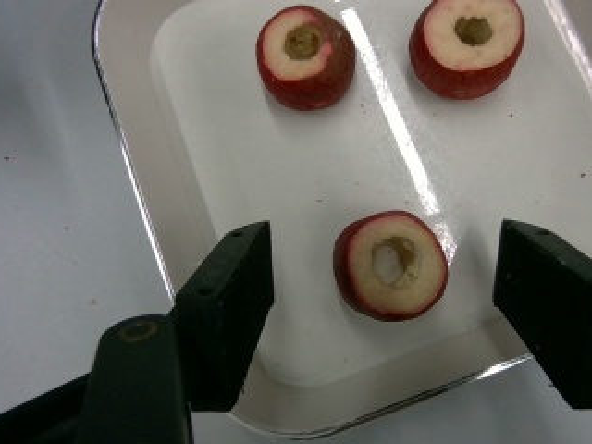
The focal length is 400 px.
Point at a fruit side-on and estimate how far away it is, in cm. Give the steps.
Position in the image: (467, 32)
Opposite edges: (409, 49), (520, 49)
Apparent span = 520 - 409 = 111 px
Actual span ≈ 3.0 cm
Distance from the camera = focal length · actual span / apparent span = 400 · 3.0 / 111 = 10.8 cm
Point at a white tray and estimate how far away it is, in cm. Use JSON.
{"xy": [578, 154], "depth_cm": 12.2}
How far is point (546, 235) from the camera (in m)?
0.083
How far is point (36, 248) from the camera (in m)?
0.133
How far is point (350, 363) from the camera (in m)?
0.120
